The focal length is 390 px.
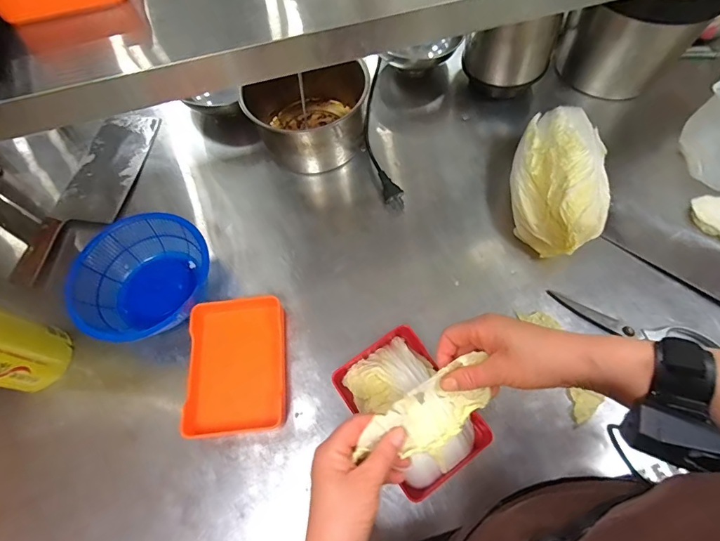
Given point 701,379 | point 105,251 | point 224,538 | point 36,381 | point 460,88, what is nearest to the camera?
point 701,379

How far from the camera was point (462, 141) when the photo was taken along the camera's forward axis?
0.661 meters

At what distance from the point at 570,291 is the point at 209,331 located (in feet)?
1.598

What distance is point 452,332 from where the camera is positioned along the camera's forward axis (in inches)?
14.82

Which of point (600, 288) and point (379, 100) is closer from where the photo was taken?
point (600, 288)

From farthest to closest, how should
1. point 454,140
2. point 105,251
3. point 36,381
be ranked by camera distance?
1. point 454,140
2. point 105,251
3. point 36,381

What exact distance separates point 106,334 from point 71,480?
0.579 feet

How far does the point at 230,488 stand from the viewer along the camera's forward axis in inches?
18.08

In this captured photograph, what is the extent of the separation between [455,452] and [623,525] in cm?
22.6

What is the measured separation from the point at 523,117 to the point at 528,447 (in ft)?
1.857

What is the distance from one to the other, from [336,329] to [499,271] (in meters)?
0.243

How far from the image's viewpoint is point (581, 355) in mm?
311

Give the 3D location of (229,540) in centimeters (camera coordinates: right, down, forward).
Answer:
(-14.5, 30.0, 43.7)

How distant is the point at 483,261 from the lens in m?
0.565

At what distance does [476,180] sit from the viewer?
2.087 ft

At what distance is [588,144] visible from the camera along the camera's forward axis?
529 millimetres

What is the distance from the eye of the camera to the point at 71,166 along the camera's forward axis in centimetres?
64.8

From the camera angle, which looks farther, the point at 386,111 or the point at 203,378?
the point at 386,111

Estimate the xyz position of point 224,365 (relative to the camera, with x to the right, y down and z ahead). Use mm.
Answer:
(-170, 120, 495)

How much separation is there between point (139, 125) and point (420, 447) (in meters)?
0.719

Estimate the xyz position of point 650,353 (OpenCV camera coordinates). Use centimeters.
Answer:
(22.0, 6.2, 29.7)

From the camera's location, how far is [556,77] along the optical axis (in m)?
0.736

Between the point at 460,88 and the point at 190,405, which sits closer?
the point at 190,405
